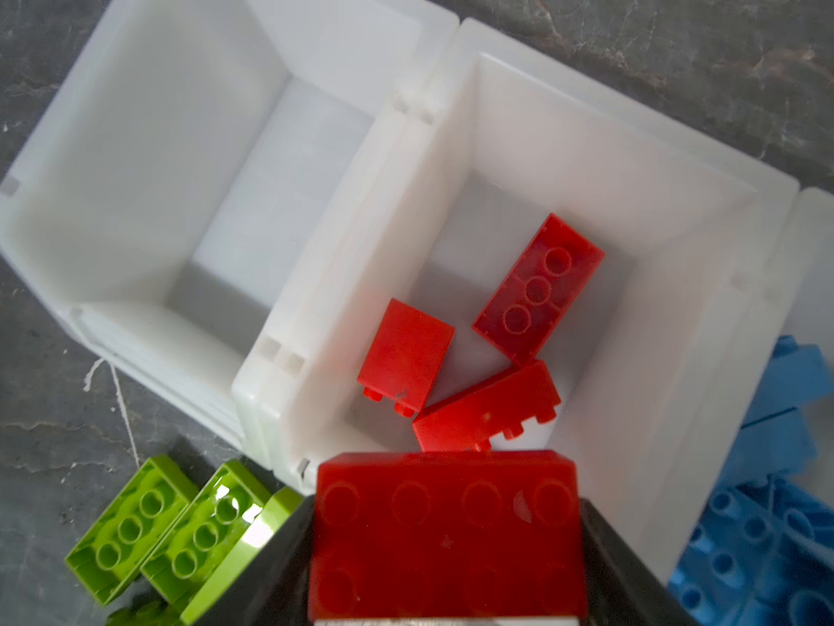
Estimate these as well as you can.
Input: Any idea how wide the lime green brick located at (106, 559) is? Reply in plain English.
Output: A gripper closing on the lime green brick located at (106, 559) needs an opening of about 31 millimeters.
Input: What's the z-distance of the lime green brick located at (106, 559) from the camera? Reply in plain English.
Output: The range from the camera to the lime green brick located at (106, 559) is 179 millimeters.
